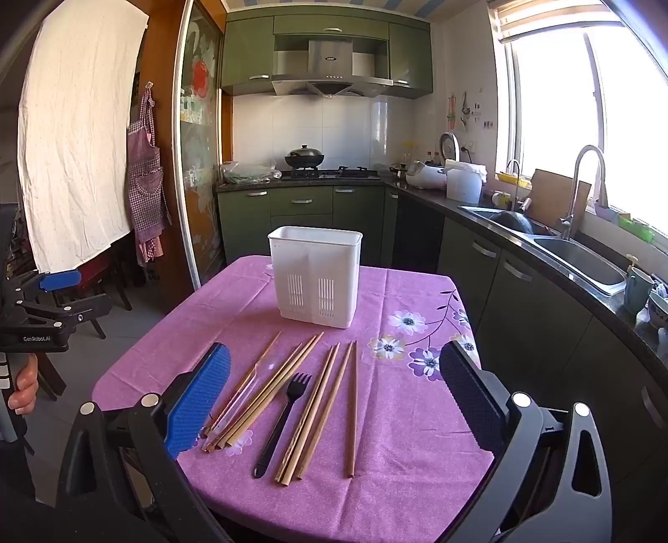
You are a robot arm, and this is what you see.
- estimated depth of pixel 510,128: 115.1 centimeters.
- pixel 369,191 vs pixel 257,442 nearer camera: Pixel 257,442.
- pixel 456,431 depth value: 24.8 centimeters.
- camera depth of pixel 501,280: 72.1 centimeters.
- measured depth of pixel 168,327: 42.0 centimeters.
